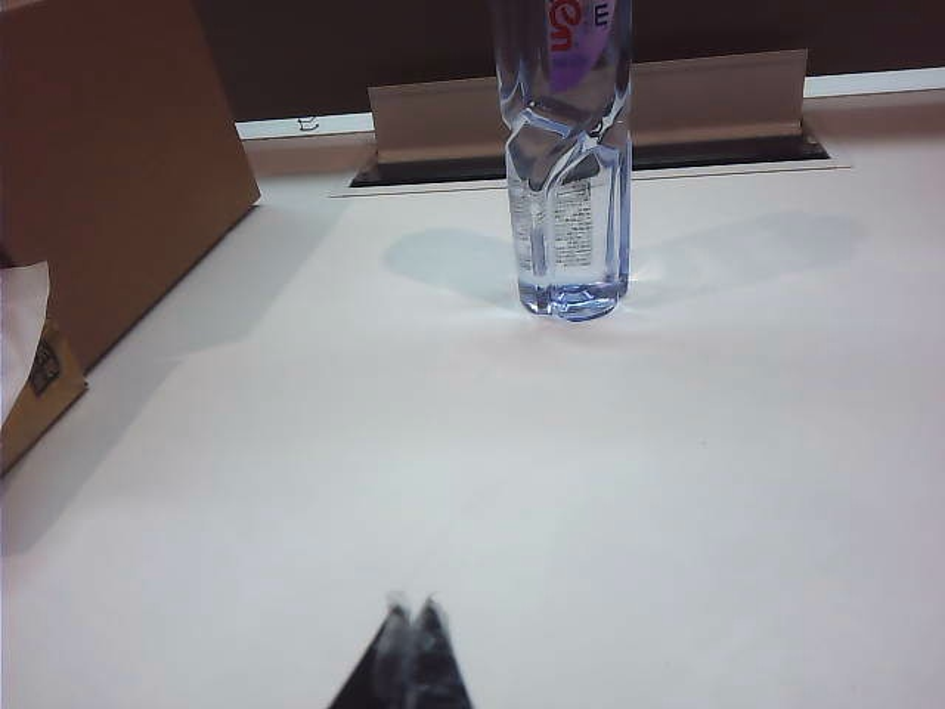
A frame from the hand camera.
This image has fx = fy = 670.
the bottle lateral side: right
